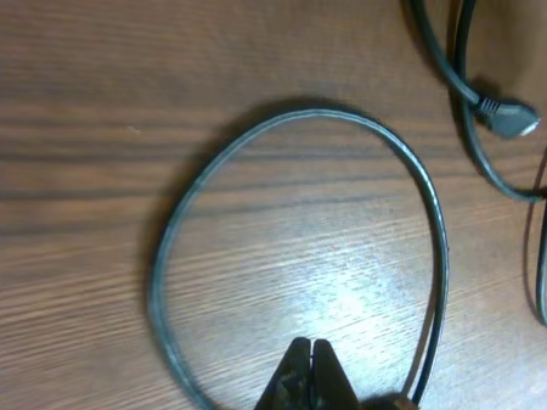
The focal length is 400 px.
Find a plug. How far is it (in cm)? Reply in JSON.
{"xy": [509, 117], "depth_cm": 20.4}
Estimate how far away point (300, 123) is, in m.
0.158
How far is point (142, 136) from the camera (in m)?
0.128
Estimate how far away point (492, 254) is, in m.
0.246
